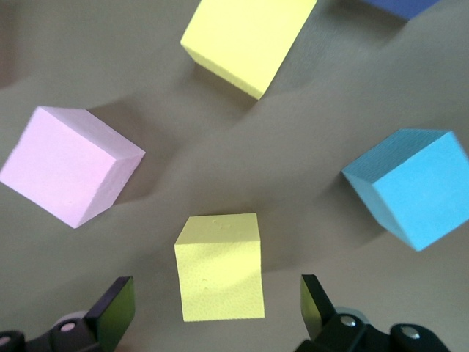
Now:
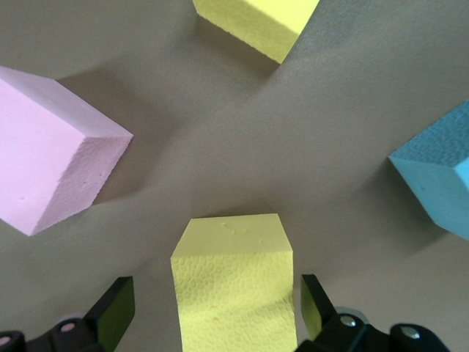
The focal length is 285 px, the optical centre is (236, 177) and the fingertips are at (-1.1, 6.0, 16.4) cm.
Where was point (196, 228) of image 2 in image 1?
[193, 223]
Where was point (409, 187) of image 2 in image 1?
[357, 194]
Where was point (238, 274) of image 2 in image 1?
[221, 257]
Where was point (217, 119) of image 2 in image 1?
[209, 140]
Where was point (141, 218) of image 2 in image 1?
[151, 216]
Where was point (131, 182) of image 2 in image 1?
[143, 188]
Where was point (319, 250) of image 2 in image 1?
[287, 241]
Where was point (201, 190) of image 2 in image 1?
[197, 194]
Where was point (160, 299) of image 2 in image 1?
[164, 278]
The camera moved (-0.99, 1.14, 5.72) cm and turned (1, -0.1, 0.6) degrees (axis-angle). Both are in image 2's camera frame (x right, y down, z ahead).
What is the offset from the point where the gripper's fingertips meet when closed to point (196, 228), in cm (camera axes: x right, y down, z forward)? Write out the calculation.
In image 1: (193, 223)
Lens distortion: small
With the camera's turn undone = (193, 223) rotated by (-1, 0.1, -0.6) degrees = (194, 229)
Parallax in x = 194 - 196 = -2 px, too small to triangulate
Estimated depth ≈ 17.7 cm
Right of the camera = (x - centre x) * depth / focal length = (196 - 236) * 17.7 / 285 = -2.5 cm
Down from the camera = (y - centre y) * depth / focal length = (228 - 177) * 17.7 / 285 = 3.2 cm
From the fingertips = (right, down, depth) - fingertips = (-2.5, 3.2, 17.7) - (-1.1, 6.0, 16.4) = (-1.4, -2.8, 1.3) cm
Would the fingertips close on that exact spot? no
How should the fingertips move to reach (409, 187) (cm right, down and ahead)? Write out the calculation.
In image 1: (357, 194)
Lens distortion: small
With the camera's turn undone = (357, 194) rotated by (-1, 0.1, -0.6) degrees = (358, 198)
Parallax in x = 358 - 409 = -51 px
Pixels from centre = 358 - 236 = 122 px
Depth = (focal length * move right - pixels from centre * move ahead) / parallax = (285 * (-0.99) - 122 * 5.72) / (-51) = (-282.15 - 697.84) / (-51) = -979.99 / (-51) = 19.2 cm
Right of the camera = (x - centre x) * depth / focal length = (409 - 236) * 19.2 / 285 = 11.7 cm
Down from the camera = (y - centre y) * depth / focal length = (187 - 177) * 19.2 / 285 = 0.7 cm
From the fingertips = (right, down, depth) - fingertips = (11.7, 0.7, 19.2) - (-1.1, 6.0, 16.4) = (12.8, -5.3, 2.8) cm
Would the fingertips close on that exact spot? no
